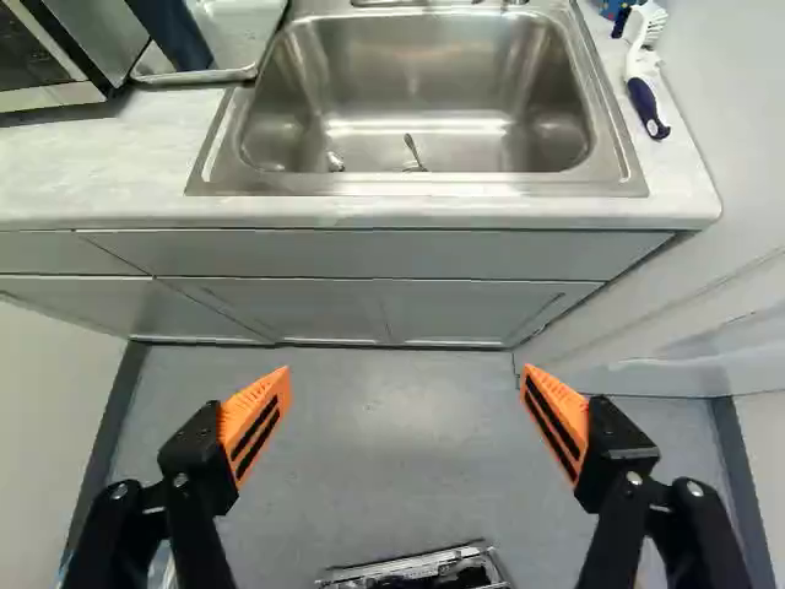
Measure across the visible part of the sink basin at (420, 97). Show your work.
True size ≈ 60.1 cm
Edges: (226, 97), (611, 98)
Size in pixels = √((611 − 226)² + (98 − 97)²) = 385 px
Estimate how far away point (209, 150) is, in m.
0.425
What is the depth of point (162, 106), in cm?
46.5
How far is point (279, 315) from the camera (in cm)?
79.7
